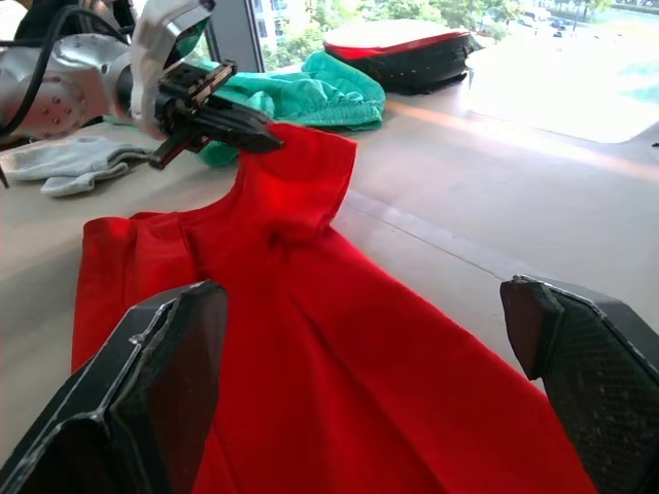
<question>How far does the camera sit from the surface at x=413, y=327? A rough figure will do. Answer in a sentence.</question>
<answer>The surface at x=413, y=327 has a depth from the camera of 8in.</answer>
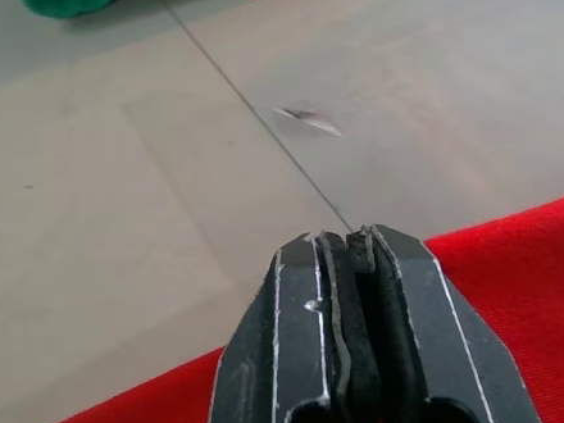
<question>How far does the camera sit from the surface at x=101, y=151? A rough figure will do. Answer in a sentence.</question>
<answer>The surface at x=101, y=151 has a depth from the camera of 7in.</answer>
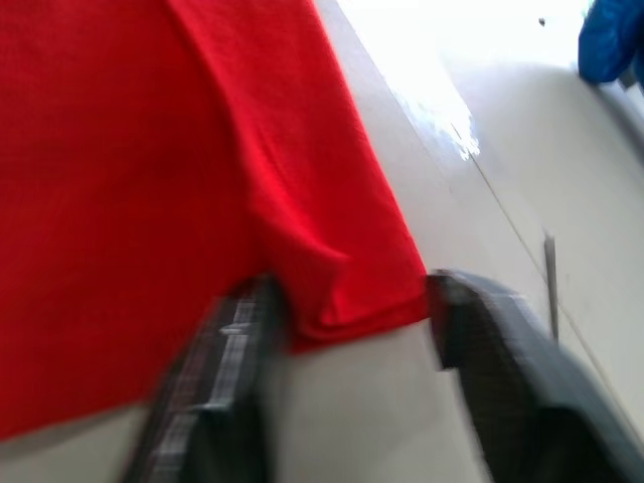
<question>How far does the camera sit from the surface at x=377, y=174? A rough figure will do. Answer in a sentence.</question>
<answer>The surface at x=377, y=174 has a depth from the camera of 5in.</answer>
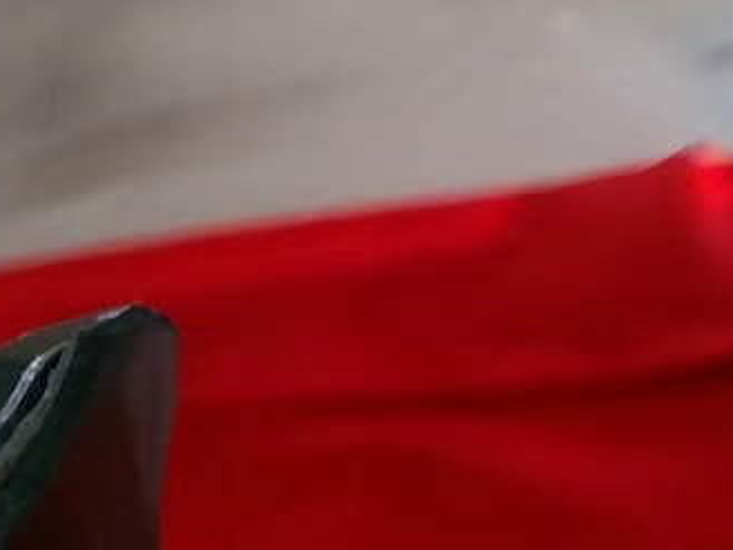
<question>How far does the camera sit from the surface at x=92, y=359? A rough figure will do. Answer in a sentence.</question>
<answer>The surface at x=92, y=359 has a depth from the camera of 3in.</answer>
